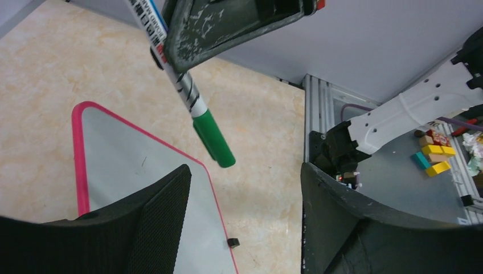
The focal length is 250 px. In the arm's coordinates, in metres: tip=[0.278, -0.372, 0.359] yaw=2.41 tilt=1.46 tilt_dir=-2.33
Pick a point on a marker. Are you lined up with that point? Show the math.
Marker: at (212, 137)
Spot straight below the gripper: (198, 240)
Gap right in the image ≈ -0.023 m (measured in the arm's xy plane; from this camera angle, the point appears right of the landing spot)
Gap up in the image ≈ 0.011 m
Image right, in the arm's axes = (cos(yaw), sin(yaw)) = (cos(2.41), sin(2.41)) = (-0.744, 0.668)
Image up, in the arm's axes = (-sin(yaw), cos(yaw)) = (-0.668, -0.744)
Move = gap right × image right + gap up × image up = -0.023 × (-0.744, 0.668) + 0.011 × (-0.668, -0.744) = (0.010, -0.024) m
New position = tip + move = (0.278, -0.372) + (0.010, -0.024) = (0.288, -0.396) m
Length of the move = √(0.010² + (-0.024)²) = 0.026 m
Lined up (within 0.02 m)? 0.026 ≥ 0.02, so no
